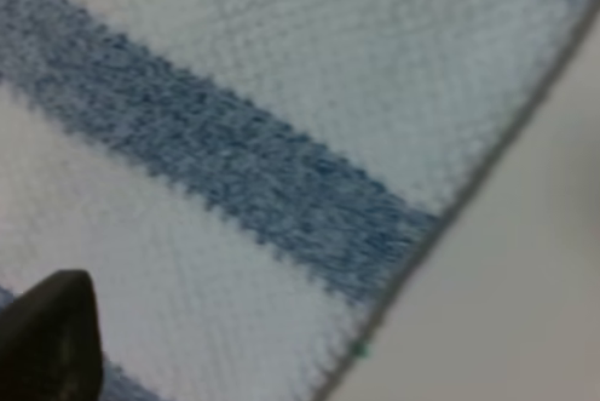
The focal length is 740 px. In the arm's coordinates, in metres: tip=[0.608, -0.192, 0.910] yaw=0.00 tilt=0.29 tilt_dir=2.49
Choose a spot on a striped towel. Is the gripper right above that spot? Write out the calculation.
Striped towel: at (266, 81)
Spot straight below the gripper: (443, 119)
Offset right in the image ~ -0.067 m
Offset up in the image ~ 0.011 m
Image right, in the arm's axes = (cos(yaw), sin(yaw)) = (cos(0.00), sin(0.00)) = (1.000, 0.000)
Image up, in the arm's axes = (-sin(yaw), cos(yaw)) = (0.000, 1.000)
Move = offset right * image right + offset up * image up = -0.067 * (1.000, 0.000) + 0.011 * (0.000, 1.000) = (-0.067, 0.011) m
Goal = tip + move = (0.608, -0.192) + (-0.067, 0.011) = (0.541, -0.181) m
Distance to move = sqrt((-0.067)**2 + 0.011**2) = 0.068 m
Lined up (within 0.02 m)? 0.068 >= 0.02, so no
